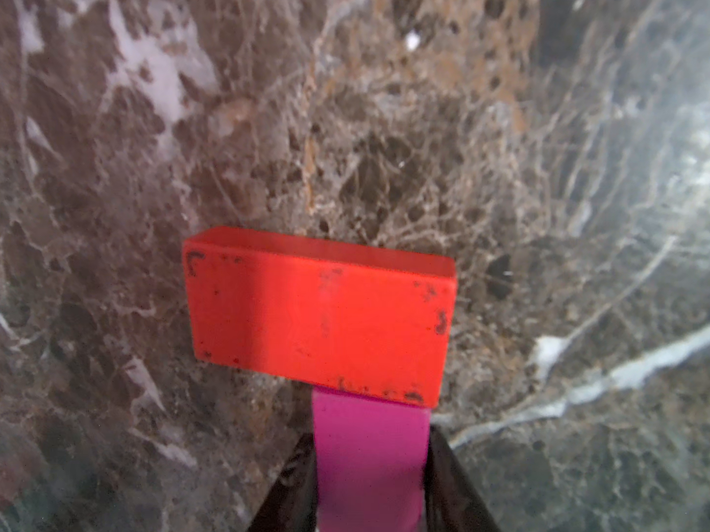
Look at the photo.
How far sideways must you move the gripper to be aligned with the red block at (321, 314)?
left 1.1 centimeters
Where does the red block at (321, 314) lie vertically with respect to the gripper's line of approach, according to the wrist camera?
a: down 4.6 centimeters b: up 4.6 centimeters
b
